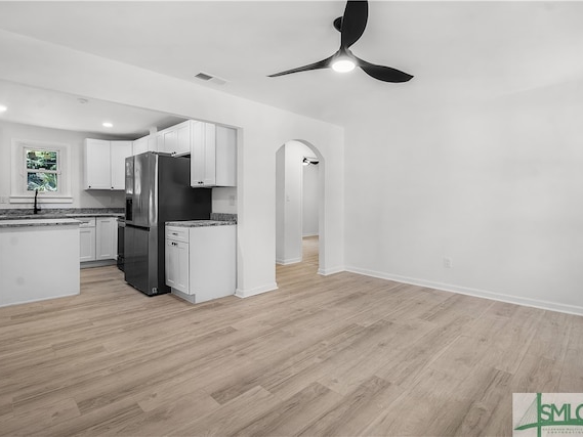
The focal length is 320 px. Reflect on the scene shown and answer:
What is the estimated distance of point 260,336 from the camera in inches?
108

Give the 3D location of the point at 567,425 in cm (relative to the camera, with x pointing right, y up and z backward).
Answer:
(147, -110, -171)

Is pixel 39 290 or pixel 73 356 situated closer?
pixel 73 356

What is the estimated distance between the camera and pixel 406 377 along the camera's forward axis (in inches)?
83.7

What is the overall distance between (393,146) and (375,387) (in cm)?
361

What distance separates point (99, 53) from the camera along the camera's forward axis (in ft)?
8.89

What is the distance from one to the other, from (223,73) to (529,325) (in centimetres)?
381

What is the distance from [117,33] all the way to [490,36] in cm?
285

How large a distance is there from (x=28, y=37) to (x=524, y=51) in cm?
399

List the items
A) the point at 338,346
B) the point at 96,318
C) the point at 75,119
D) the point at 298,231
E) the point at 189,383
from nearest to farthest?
the point at 189,383 → the point at 338,346 → the point at 96,318 → the point at 75,119 → the point at 298,231

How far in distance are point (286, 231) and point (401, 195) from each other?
2277 mm

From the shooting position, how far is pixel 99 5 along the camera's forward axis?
2.10m

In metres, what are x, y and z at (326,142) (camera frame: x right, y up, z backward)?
(0.55, 1.21, -5.09)

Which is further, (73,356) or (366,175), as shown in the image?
(366,175)

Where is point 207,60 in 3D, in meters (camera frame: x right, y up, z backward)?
(-0.76, 1.43, -2.89)

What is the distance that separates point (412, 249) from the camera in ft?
15.0

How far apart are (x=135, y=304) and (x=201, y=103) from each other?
236 centimetres

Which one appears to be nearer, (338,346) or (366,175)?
(338,346)

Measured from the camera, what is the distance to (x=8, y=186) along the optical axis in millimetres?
5352

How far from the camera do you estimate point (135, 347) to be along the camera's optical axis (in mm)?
2531

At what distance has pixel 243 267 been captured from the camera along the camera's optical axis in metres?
3.93

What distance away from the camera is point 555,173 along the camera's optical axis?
11.3 ft

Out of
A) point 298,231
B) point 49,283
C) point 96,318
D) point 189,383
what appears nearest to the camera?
point 189,383
